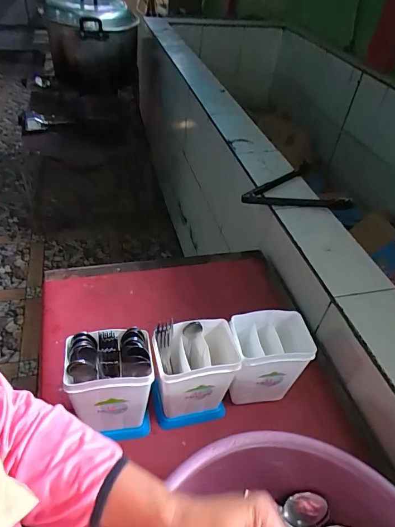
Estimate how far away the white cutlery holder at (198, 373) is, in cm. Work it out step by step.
Endpoints: (196, 320), (196, 423)
Physical span ≈ 17.1 cm
Span in the image = 423 - 320 = 103 px
Focal length ≈ 370 px
Distance = focal length * physical span / span in the image = 370 * 17.1 / 103 = 61.4 cm
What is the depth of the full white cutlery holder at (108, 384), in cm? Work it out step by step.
Endpoints: (114, 329), (114, 440)
Physical span ≈ 17.3 cm
Span in the image = 440 - 329 = 111 px
Distance = focal length * physical span / span in the image = 370 * 17.3 / 111 = 57.7 cm
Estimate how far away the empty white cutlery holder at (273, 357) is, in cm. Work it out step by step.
Endpoints: (272, 310), (272, 401)
Physical span ≈ 16.0 cm
Span in the image = 401 - 310 = 91 px
Distance = focal length * physical span / span in the image = 370 * 16.0 / 91 = 65.1 cm
